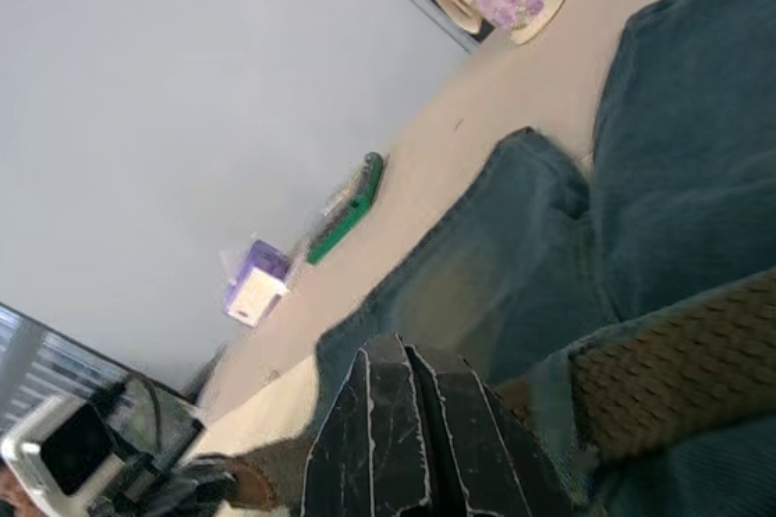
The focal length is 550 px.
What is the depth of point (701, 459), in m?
0.143
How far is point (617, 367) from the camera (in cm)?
16.6
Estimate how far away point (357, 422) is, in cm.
6.8
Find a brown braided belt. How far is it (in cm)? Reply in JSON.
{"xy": [730, 358], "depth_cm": 14.3}
